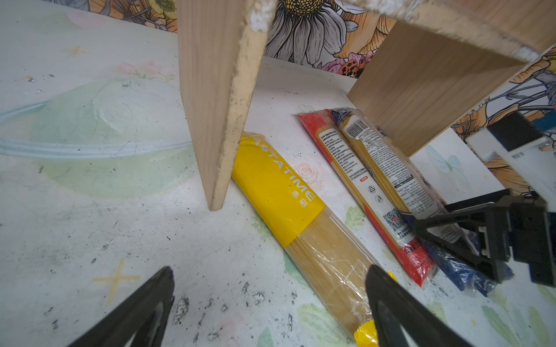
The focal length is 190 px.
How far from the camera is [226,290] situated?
18.6 centimetres

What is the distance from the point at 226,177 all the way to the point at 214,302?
108 mm

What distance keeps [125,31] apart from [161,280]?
0.449 meters

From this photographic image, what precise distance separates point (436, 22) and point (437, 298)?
29.9cm

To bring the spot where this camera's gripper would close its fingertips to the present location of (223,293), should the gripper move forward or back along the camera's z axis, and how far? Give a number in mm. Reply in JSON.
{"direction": "forward", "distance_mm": 90}

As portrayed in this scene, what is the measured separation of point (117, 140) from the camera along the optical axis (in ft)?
0.772

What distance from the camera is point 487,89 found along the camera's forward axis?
28.2 centimetres

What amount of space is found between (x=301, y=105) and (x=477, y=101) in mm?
273

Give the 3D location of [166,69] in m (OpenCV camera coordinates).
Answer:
(-0.179, -0.157, 0.336)

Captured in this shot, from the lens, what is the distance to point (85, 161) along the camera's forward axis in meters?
0.211

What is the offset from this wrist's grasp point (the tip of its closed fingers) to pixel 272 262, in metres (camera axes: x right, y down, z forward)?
(0.002, 0.046, 0.120)

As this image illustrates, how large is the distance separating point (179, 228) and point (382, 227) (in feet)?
0.841

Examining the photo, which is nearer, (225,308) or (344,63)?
(225,308)

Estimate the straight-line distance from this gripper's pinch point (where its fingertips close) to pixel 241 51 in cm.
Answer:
10.3

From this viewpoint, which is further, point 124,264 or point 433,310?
point 433,310

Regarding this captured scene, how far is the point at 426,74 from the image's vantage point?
1.118ft

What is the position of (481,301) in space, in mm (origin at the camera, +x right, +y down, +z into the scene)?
(293, 176, 273)

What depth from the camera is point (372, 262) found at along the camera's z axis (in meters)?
0.214

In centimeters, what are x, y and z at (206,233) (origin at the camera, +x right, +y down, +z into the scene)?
(-6.9, 6.6, 20.9)

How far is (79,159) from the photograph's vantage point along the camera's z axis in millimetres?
210

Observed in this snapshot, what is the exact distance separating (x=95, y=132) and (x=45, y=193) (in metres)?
0.079

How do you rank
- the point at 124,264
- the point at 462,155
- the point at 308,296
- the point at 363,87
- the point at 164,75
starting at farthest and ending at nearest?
the point at 462,155
the point at 363,87
the point at 164,75
the point at 308,296
the point at 124,264

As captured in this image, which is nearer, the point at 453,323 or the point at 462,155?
the point at 453,323

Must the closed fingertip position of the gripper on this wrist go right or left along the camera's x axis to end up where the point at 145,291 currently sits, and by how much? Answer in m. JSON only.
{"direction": "left", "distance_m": 0.048}

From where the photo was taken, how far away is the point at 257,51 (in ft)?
0.309

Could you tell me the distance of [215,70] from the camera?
12.6cm

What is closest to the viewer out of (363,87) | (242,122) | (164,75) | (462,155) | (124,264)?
(242,122)
